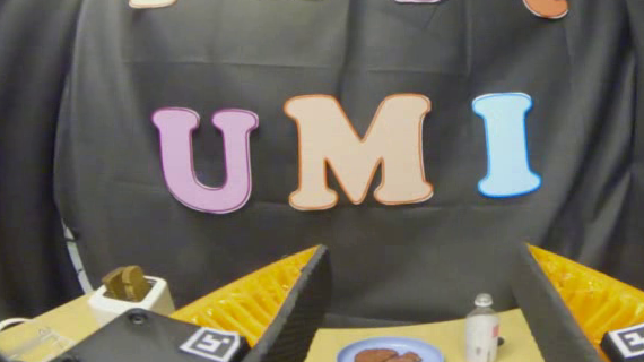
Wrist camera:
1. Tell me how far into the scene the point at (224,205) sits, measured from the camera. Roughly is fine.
39 inches
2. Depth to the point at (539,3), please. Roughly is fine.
33 inches
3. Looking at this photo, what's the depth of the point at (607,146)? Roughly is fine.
32 inches
